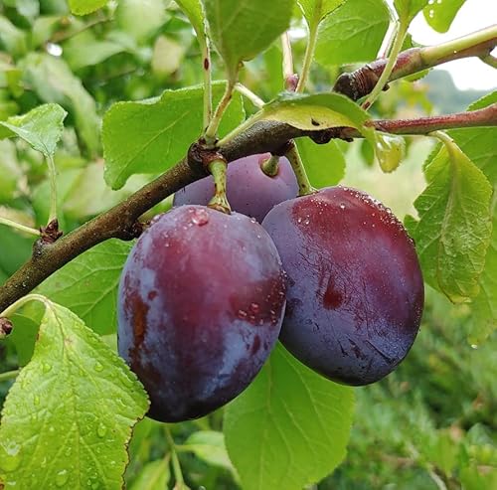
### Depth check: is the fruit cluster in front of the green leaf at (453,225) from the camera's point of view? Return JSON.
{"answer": true}

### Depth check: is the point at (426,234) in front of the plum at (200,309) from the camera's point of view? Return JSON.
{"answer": false}

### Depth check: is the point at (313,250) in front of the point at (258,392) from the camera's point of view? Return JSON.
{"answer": true}

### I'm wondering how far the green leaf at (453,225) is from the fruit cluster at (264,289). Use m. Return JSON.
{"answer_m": 0.075}

